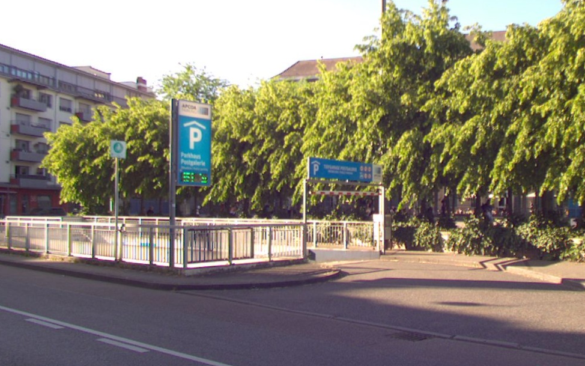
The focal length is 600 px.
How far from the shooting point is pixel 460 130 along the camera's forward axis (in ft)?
54.1

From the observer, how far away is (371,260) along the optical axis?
19366mm

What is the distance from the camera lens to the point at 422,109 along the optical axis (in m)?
19.7

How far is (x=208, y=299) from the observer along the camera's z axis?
11202 millimetres

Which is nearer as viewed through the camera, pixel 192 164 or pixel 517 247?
pixel 192 164

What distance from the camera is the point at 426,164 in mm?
19438

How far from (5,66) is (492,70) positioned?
61288 millimetres

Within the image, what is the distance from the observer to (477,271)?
14871 millimetres

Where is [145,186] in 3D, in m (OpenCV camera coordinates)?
(-8.03, 0.19, 33.47)

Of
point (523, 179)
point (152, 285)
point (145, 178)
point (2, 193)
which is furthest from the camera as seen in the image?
point (2, 193)

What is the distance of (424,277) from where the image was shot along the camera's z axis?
13428 mm

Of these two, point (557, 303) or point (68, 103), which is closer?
point (557, 303)

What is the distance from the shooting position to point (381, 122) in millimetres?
19747

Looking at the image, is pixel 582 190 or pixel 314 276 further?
pixel 582 190

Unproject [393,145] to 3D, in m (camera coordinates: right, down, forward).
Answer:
(3.39, -1.23, 19.95)

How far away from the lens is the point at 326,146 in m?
23.3

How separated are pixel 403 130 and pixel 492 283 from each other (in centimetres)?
826

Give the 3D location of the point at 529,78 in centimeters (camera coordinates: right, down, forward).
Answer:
(596, -256, 1479)

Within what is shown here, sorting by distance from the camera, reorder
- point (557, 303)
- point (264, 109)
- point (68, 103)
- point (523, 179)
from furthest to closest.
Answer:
point (68, 103) → point (264, 109) → point (523, 179) → point (557, 303)

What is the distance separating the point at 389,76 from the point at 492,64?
402 centimetres

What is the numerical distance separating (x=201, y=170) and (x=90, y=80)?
2710 inches

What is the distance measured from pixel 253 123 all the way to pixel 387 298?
17891 millimetres

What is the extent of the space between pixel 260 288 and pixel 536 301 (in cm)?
522
